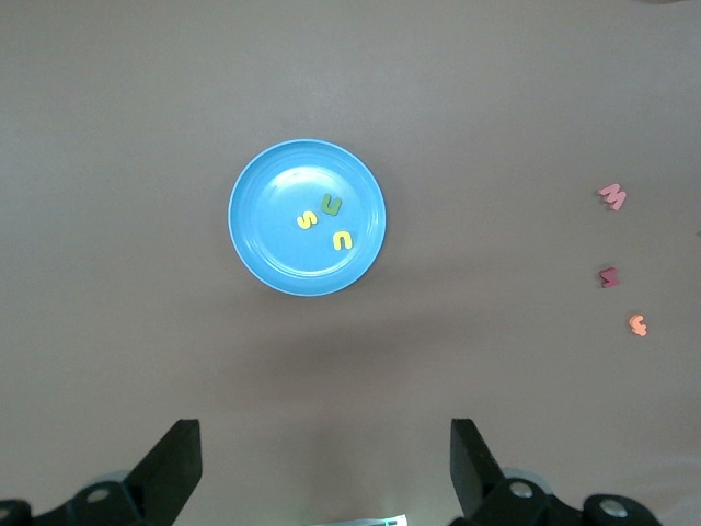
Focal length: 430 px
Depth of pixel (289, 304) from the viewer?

About 57.8 centimetres

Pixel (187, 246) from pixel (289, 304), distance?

About 15.4 centimetres

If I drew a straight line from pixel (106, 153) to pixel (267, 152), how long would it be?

About 20.8 centimetres

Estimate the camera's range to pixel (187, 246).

About 55.8 centimetres

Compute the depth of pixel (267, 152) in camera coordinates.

About 51.7 centimetres

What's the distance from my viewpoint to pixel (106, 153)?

About 53.2 centimetres

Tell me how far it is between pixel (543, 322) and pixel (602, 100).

About 30.0 centimetres

